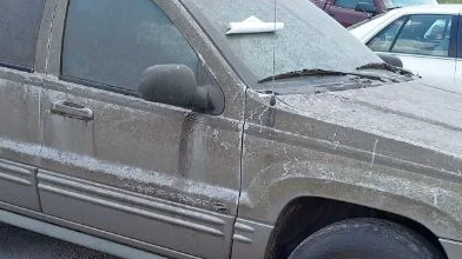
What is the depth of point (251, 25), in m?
4.477
